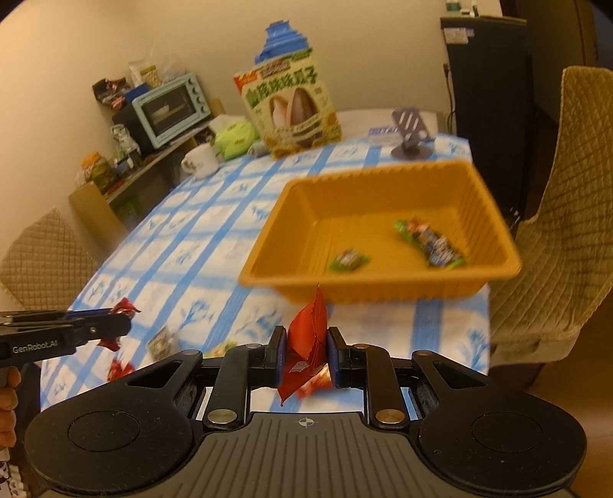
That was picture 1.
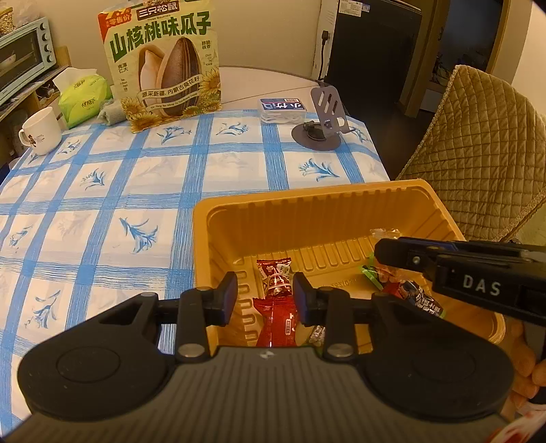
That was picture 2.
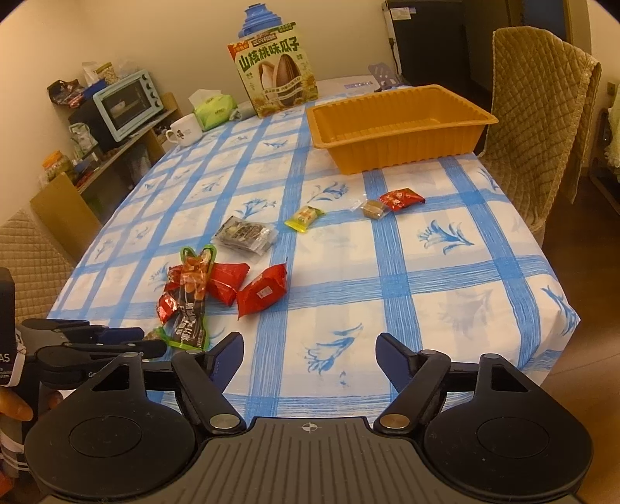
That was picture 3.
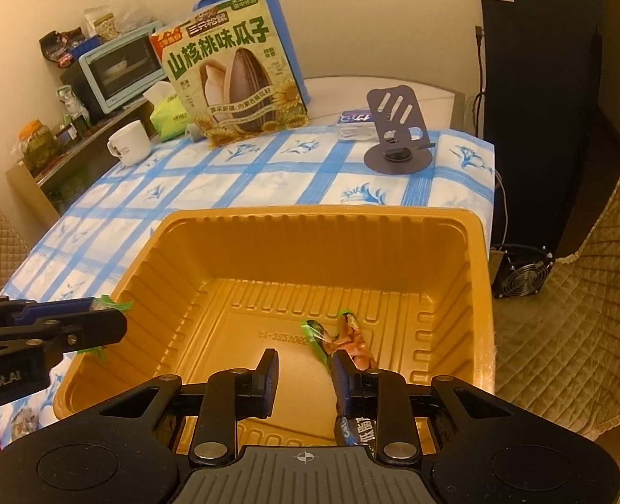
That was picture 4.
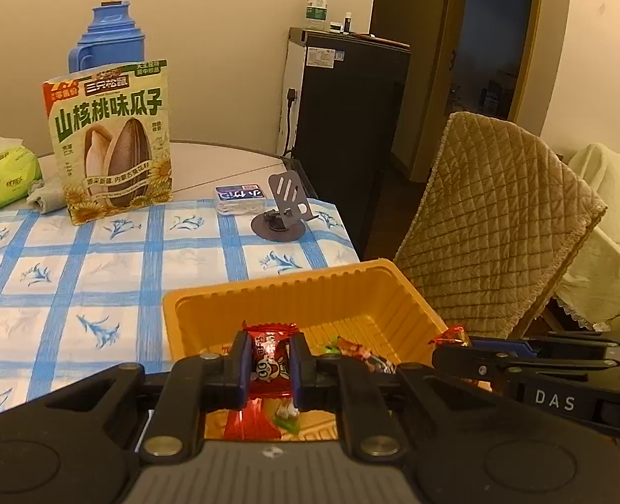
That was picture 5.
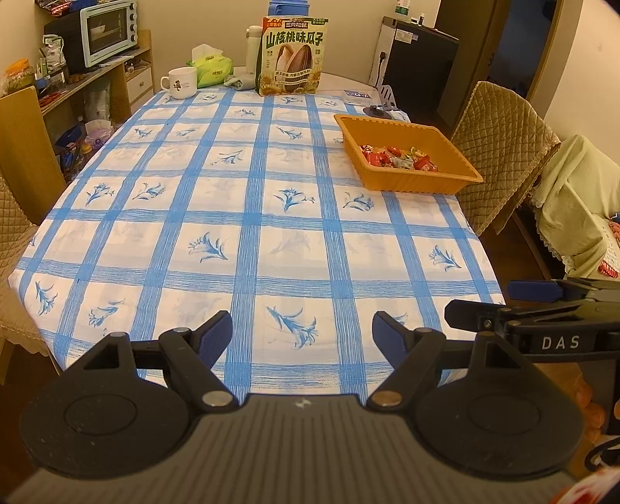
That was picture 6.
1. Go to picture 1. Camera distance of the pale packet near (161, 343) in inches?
Its depth is about 13 inches.
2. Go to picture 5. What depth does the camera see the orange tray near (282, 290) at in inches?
It's 16 inches away.
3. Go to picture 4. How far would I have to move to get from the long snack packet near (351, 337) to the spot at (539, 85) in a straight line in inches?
About 30 inches apart.
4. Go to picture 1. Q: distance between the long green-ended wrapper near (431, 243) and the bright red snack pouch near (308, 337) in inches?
They're about 9 inches apart.
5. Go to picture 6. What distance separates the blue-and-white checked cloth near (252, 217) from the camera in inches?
Looks like 17 inches.
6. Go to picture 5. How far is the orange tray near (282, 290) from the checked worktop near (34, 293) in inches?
Around 13 inches.
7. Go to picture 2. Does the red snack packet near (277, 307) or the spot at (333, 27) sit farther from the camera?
I'd go with the spot at (333, 27).
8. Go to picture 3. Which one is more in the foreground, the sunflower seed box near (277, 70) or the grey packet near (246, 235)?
That would be the grey packet.
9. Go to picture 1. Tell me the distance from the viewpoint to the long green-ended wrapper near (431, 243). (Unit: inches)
The camera is 12 inches from the long green-ended wrapper near (431, 243).
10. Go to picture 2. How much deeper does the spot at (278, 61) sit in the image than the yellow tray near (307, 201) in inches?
Estimated 29 inches.
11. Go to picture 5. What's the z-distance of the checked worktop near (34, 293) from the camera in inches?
It's roughly 16 inches from the lens.
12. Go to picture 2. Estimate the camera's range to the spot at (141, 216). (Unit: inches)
Looks like 12 inches.
